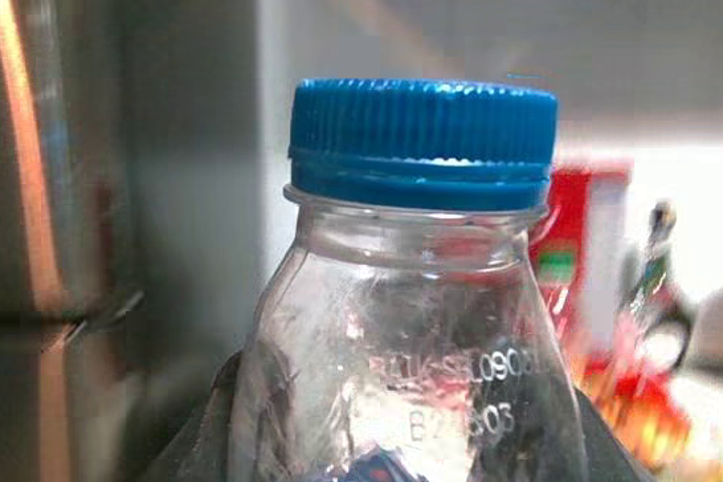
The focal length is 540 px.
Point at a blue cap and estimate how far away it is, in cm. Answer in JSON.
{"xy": [462, 146], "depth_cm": 6.0}
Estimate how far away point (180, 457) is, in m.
0.07
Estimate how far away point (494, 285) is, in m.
0.07
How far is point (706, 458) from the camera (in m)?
0.40
